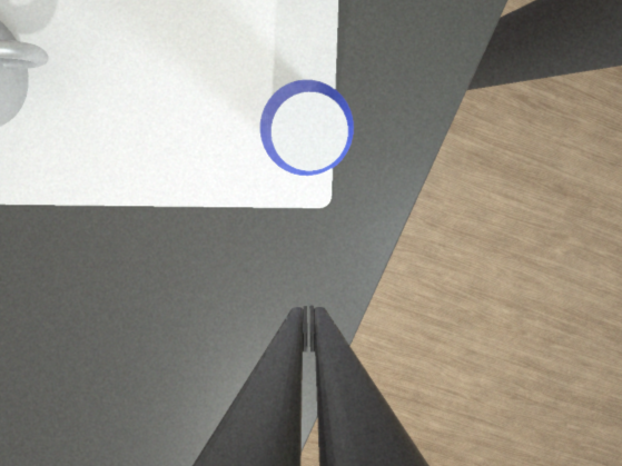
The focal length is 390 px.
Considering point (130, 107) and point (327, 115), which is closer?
point (327, 115)

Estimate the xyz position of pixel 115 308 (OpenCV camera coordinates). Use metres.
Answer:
(-0.164, 0.063, 0.322)

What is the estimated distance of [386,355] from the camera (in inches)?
46.62

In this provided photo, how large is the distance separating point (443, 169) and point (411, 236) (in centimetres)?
19.6

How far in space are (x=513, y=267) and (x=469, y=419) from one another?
0.52m

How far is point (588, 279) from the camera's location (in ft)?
3.73

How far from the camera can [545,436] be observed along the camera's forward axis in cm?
129.2

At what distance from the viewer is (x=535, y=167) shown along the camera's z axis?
40.85 inches

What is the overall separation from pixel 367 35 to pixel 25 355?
0.38 metres

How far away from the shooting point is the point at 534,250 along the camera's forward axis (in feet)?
3.63

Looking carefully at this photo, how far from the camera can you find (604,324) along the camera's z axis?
1.18 metres

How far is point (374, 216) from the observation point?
30.8 cm

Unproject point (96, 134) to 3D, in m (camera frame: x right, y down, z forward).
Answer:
(-0.159, -0.073, 0.280)

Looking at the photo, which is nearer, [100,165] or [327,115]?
[327,115]

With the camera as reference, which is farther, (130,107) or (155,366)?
(155,366)

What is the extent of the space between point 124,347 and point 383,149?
0.27 m

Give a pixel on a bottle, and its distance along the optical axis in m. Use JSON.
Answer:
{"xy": [306, 127], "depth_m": 0.151}

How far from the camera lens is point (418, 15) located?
0.27m
